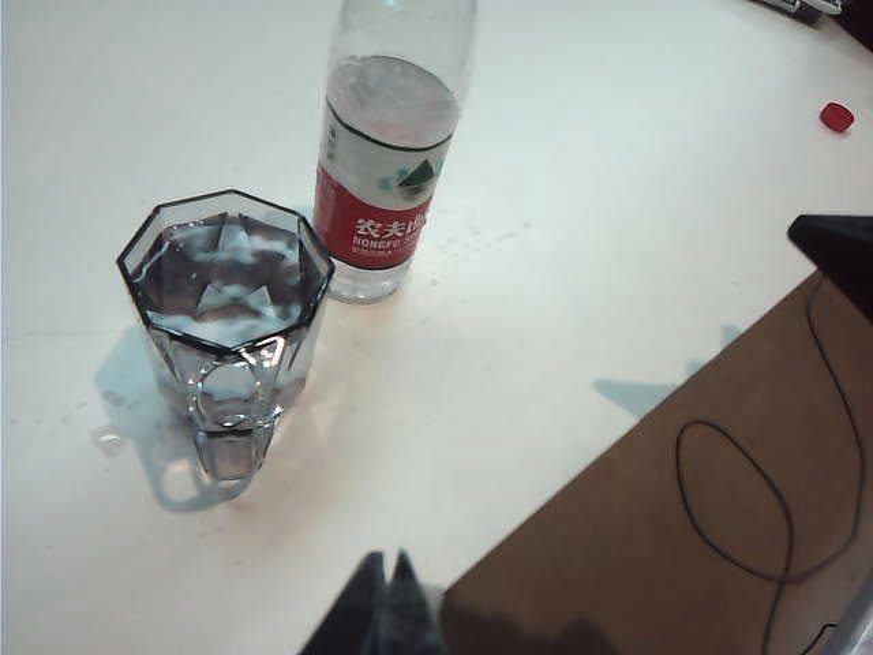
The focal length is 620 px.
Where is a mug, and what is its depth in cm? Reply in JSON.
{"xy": [225, 321], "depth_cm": 24.8}
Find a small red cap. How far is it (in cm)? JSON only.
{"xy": [835, 115], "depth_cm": 66.9}
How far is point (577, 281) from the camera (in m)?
0.445
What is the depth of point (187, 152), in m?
0.418
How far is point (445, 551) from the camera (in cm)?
31.7
